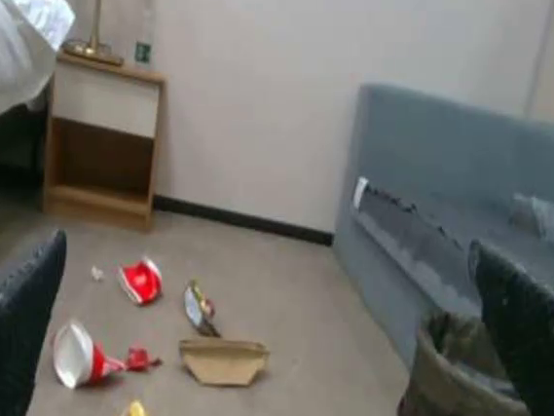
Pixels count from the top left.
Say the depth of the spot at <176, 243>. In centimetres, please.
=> 167 centimetres, roughly.
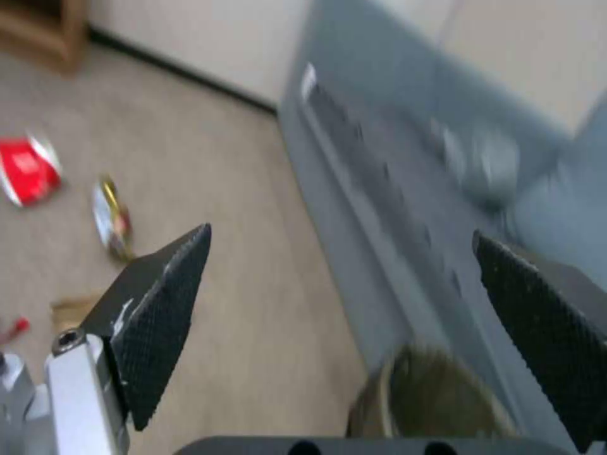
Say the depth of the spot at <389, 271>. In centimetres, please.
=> 69 centimetres, roughly.
